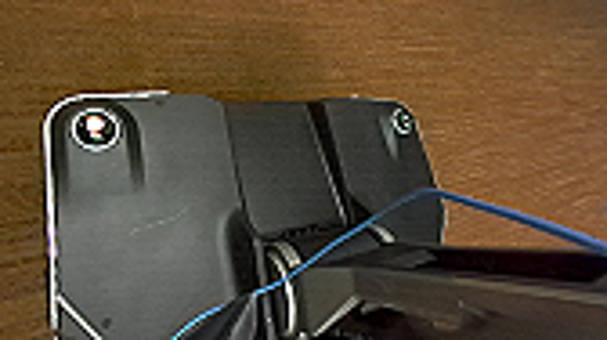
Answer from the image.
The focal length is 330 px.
Question: Give me the depth of pixel (290, 305). (Unit: millimetres) Reply in plain English.
Answer: Roughly 384 mm from the viewpoint.

Question: Could you tell me how far apart pixel (106, 124) and pixel (131, 280) really are, in millimetres? Reply in plain English.
Answer: Just about 199 mm.

Question: Estimate the distance from the camera to pixel (139, 59). (Unit: millimetres) Reply in plain English.
Answer: 579 mm from the camera.

Question: What's the camera depth reading for pixel (565, 233), in millimetres? Reply in plain English.
Answer: 143 mm, roughly.

Question: So how far away from us is pixel (106, 124) in this picture, in millimetres? Reply in plain English.
Answer: Depth: 424 mm.

Question: What's the depth of pixel (95, 247) in this frame, in millimetres? Reply in plain English.
Answer: The depth is 394 mm.

Question: distance from camera to pixel (131, 280), in millimetres? Reply in plain English.
Answer: Its depth is about 401 mm.

Question: From this vantage point, how far off is pixel (99, 287), in millimetres? Reply in plain English.
Answer: About 385 mm.

